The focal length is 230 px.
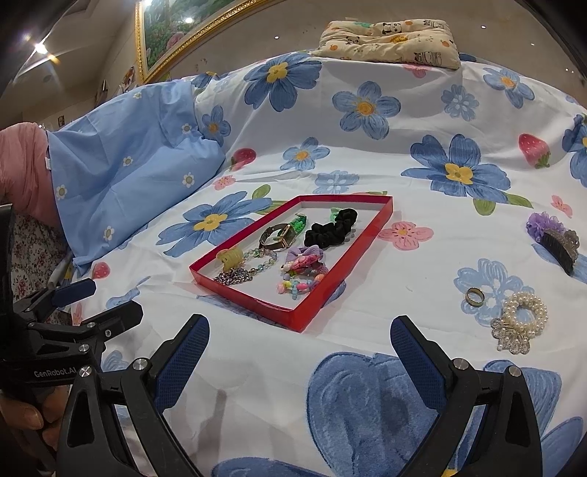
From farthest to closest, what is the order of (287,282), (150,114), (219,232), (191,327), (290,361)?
(150,114)
(219,232)
(287,282)
(290,361)
(191,327)

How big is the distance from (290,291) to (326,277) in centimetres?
5.6

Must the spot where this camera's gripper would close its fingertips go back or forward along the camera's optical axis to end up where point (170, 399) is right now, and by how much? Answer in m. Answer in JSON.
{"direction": "back", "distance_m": 0.069}

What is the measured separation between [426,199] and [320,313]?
30.8cm

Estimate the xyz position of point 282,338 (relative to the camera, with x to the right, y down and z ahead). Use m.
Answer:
(-0.012, 0.065, 0.162)

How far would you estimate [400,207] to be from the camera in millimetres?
371

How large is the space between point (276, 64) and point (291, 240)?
23.71 inches

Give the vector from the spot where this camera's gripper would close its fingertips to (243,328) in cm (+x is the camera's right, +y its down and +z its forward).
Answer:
(-4.6, 2.7, 4.6)

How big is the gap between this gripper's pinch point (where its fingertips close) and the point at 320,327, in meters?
0.077

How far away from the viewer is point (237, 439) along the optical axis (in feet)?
0.345

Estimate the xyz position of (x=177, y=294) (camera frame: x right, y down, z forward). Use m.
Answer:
(-0.139, 0.049, 0.231)

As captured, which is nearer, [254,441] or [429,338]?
[254,441]

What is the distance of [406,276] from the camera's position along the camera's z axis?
23.1cm

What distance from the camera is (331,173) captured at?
53.8cm

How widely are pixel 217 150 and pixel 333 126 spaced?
0.439 m

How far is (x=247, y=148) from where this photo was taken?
713 millimetres

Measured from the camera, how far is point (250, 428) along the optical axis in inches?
4.40

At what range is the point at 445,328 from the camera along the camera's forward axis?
6.37 inches

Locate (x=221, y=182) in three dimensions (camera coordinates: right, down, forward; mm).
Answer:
(-246, -223, 672)

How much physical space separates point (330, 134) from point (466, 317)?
0.570m

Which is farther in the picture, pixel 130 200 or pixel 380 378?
pixel 130 200

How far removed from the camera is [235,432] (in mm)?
109

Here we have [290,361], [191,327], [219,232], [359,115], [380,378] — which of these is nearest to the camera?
[191,327]

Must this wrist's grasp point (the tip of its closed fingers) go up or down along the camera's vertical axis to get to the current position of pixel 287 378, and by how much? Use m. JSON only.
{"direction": "down", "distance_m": 0.049}

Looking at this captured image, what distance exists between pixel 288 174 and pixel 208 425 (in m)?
0.576

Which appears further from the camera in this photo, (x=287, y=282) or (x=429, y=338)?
(x=287, y=282)

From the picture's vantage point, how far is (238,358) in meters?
0.153
